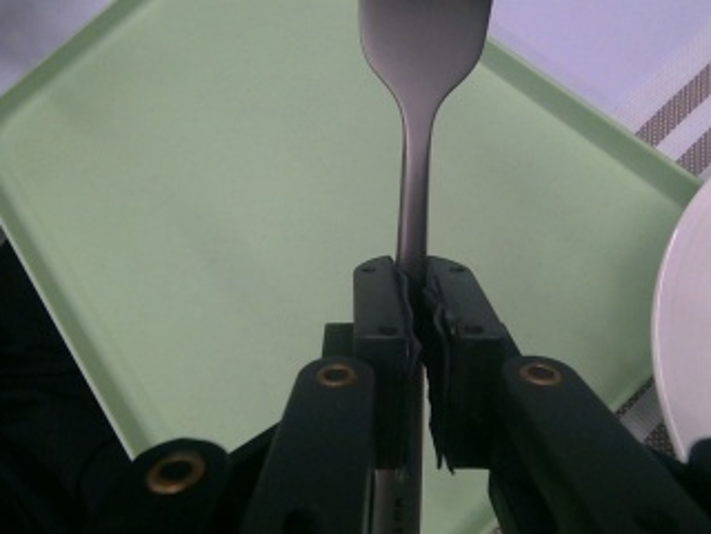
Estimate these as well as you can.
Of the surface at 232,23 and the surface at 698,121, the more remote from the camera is the surface at 232,23.
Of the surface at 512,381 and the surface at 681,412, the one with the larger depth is the surface at 681,412.
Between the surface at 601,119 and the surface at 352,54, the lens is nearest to the surface at 601,119.
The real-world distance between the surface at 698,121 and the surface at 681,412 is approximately 14.5 centimeters.
